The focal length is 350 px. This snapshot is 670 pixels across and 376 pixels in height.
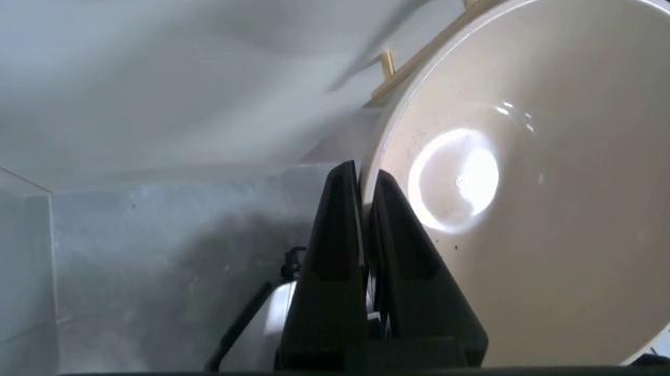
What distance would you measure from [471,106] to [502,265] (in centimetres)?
8.7

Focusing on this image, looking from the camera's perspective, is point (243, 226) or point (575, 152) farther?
point (243, 226)

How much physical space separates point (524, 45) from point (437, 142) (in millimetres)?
54

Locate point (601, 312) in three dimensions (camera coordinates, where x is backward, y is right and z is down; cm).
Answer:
(-16.7, 13.0, 6.1)

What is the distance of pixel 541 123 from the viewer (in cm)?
17.4

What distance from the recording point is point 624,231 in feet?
0.561

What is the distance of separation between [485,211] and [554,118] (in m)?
0.057

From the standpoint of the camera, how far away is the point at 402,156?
159 millimetres

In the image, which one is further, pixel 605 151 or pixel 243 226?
pixel 243 226

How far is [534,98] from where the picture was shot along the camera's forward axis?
6.58 inches

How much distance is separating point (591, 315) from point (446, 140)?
0.112 metres

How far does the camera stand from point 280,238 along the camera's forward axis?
75.0 centimetres

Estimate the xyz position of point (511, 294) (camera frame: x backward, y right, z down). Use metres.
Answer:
(-0.180, 0.092, 0.056)

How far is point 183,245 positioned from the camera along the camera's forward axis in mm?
666

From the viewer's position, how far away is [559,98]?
6.51 inches

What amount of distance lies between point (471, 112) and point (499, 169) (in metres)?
0.038

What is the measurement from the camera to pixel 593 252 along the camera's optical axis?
0.177 m

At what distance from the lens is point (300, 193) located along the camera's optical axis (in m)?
0.772

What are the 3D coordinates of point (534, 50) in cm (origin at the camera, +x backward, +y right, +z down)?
(-15.0, 8.6, -6.0)

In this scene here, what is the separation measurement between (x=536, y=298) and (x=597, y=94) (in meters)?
0.104

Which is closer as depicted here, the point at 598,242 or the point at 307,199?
the point at 598,242
